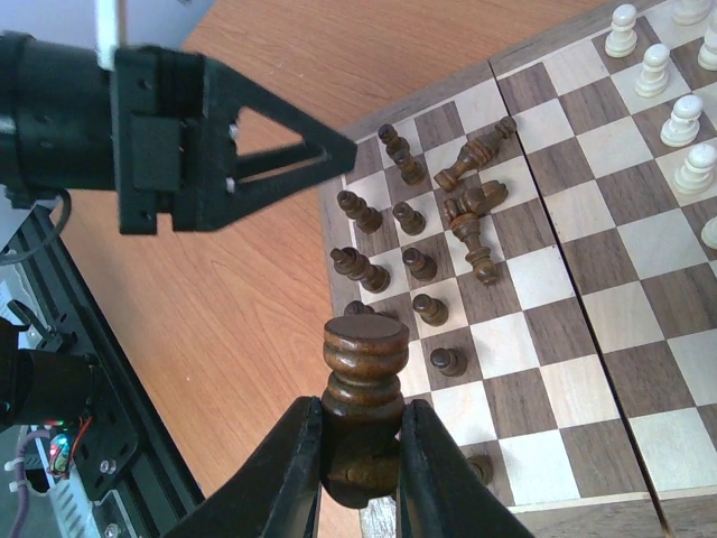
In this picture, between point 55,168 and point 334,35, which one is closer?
point 55,168

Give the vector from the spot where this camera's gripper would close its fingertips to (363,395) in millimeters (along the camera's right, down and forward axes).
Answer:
(0, -9, -14)

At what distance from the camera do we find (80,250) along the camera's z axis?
1.624ft

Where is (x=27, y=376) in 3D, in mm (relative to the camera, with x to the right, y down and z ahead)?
(-266, 88, 349)

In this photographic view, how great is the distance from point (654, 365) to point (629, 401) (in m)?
0.021

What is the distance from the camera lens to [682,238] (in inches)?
8.41

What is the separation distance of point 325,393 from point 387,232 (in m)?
0.211

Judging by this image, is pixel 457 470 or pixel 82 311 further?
pixel 82 311

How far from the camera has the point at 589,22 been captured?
0.272 meters

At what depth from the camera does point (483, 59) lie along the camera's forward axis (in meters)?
0.298

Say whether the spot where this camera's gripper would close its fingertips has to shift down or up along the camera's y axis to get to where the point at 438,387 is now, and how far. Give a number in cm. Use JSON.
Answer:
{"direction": "down", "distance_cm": 3.5}

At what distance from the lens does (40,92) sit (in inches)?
6.03

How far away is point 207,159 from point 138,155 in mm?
26

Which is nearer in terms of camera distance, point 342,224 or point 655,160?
point 655,160

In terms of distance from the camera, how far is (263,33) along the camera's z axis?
0.467m

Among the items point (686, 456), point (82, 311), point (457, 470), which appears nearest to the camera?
point (457, 470)

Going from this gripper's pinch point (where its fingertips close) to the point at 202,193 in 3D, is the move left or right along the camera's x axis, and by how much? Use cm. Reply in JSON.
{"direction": "left", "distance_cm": 6.3}

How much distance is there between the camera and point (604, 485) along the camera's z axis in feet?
0.647

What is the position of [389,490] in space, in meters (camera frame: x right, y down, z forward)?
(0.006, 0.042, 0.083)

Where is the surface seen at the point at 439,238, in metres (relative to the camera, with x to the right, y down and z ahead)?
(0.051, -0.018, 0.273)

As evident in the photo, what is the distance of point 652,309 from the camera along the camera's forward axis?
210 millimetres

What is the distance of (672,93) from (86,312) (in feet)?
1.720

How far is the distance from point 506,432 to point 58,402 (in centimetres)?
36.2

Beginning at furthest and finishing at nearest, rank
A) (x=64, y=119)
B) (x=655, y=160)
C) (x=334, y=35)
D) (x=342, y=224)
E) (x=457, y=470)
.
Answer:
(x=334, y=35) → (x=342, y=224) → (x=655, y=160) → (x=64, y=119) → (x=457, y=470)

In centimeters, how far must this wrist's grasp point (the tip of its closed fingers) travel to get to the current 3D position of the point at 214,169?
12.0

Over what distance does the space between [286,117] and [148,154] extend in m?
0.059

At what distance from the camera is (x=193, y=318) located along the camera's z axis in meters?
0.381
